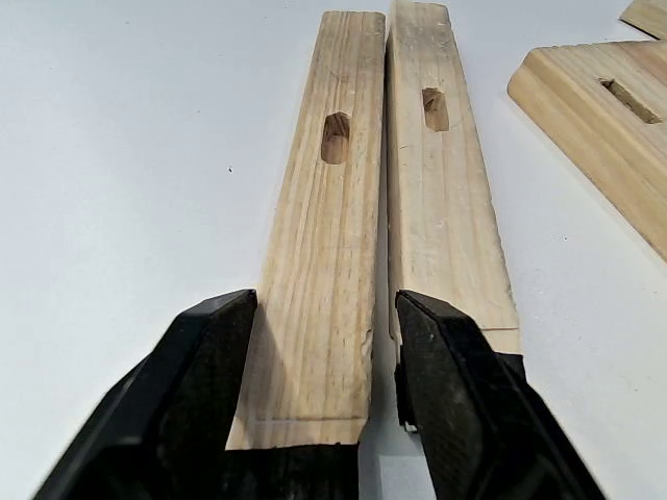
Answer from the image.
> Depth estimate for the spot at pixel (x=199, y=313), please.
The spot at pixel (x=199, y=313) sits about 7.2 cm away.
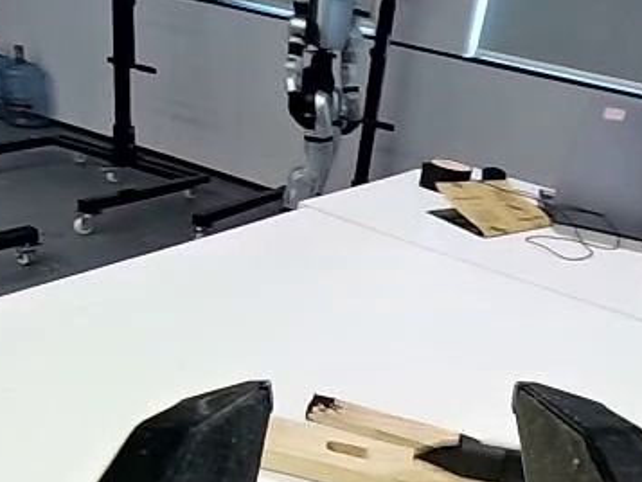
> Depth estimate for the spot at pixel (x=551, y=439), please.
The spot at pixel (x=551, y=439) sits about 7.3 cm away.
